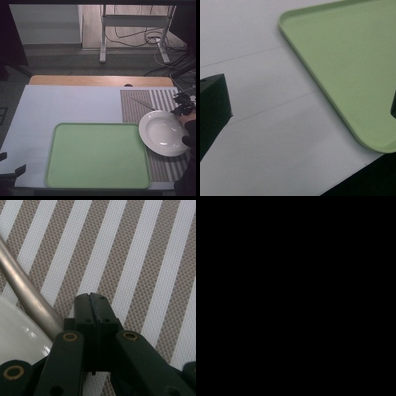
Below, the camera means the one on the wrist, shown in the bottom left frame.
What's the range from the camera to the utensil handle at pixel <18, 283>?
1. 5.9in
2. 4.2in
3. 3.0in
2.
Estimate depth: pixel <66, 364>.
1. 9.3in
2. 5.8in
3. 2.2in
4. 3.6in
3.
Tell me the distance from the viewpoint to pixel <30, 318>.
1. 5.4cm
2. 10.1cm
2.
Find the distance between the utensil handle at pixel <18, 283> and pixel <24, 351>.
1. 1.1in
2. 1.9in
2.
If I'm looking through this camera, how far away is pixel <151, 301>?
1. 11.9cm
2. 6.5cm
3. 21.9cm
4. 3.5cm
1.
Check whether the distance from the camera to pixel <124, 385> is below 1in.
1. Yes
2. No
2.
